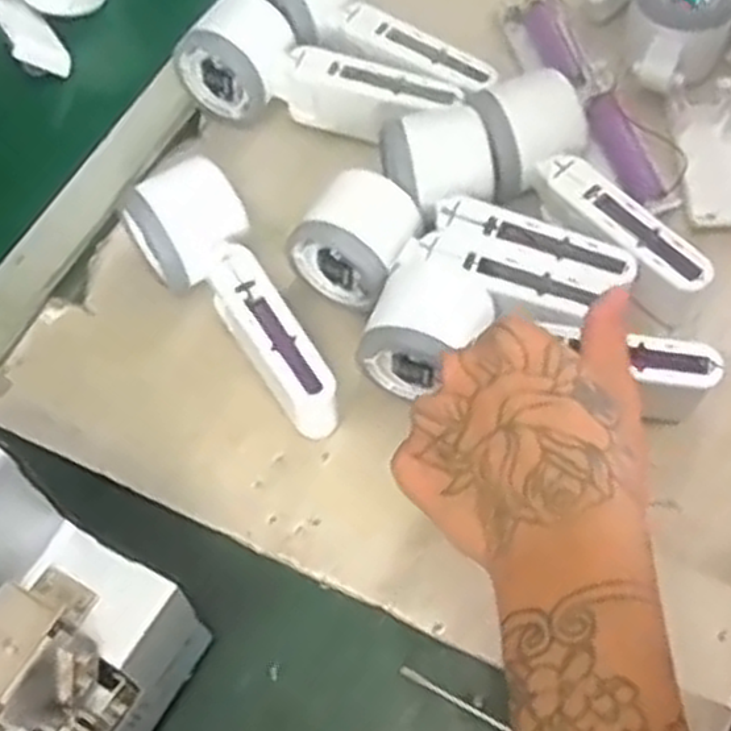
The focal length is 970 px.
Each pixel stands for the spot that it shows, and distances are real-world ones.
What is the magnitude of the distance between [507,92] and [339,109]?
9.8 centimetres

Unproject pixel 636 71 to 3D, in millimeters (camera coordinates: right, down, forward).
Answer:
(156, -168, 571)

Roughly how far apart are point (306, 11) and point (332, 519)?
309 millimetres

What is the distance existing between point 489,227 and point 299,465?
0.15 meters

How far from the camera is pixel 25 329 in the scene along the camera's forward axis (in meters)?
0.54

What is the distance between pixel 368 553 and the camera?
0.46 meters

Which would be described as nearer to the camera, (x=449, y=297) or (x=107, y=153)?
(x=449, y=297)

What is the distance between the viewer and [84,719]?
14.03 inches

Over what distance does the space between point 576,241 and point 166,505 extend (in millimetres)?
243

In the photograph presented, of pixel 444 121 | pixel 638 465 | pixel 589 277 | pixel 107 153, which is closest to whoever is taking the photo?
pixel 638 465

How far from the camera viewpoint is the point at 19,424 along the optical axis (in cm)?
50.9

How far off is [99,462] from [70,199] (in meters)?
0.18

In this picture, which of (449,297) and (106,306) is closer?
(449,297)

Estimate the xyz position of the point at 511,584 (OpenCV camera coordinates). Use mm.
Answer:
(54, 81, 351)

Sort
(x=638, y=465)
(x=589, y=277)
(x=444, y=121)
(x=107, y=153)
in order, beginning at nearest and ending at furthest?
1. (x=638, y=465)
2. (x=589, y=277)
3. (x=444, y=121)
4. (x=107, y=153)

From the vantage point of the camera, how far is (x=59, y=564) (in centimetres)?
38.1

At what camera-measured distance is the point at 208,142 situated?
1.986ft

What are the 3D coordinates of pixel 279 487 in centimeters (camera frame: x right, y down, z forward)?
(-4.3, 6.1, 48.0)

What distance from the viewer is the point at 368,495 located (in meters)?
0.47

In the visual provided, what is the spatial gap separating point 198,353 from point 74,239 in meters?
0.11

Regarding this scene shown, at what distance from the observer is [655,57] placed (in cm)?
56.6

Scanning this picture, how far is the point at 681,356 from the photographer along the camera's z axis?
0.46m

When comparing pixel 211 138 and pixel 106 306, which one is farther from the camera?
pixel 211 138
